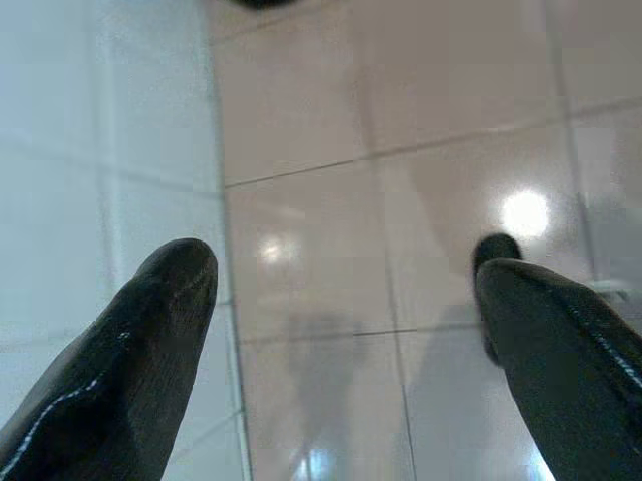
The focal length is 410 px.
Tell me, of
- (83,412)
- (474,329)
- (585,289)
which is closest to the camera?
(83,412)

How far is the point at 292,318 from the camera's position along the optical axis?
722 mm

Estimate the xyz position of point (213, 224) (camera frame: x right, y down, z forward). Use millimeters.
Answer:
(-210, -25, 769)

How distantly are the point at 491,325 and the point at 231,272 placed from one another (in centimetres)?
70.1

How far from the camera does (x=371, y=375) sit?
675mm

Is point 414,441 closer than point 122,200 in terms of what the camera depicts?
No

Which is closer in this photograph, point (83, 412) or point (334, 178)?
point (83, 412)

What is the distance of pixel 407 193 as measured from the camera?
0.66m

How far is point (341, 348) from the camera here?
2.274 ft

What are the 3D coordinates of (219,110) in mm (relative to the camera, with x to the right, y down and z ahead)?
(-205, -248, 795)

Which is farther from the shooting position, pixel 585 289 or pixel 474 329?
pixel 474 329

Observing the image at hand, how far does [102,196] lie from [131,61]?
222 millimetres

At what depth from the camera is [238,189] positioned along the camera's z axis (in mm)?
767

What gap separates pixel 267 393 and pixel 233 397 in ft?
0.21

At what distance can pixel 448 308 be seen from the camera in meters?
0.64

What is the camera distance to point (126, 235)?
55.4cm

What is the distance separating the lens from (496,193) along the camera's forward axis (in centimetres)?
61.9

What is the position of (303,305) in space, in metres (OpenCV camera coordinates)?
(-0.037, 0.118, 0.717)

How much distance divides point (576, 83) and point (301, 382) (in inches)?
25.20

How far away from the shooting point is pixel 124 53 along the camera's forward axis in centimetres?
59.2

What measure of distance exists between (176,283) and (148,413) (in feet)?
0.08

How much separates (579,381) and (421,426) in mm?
654

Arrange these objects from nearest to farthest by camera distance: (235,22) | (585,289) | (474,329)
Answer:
1. (585,289)
2. (474,329)
3. (235,22)
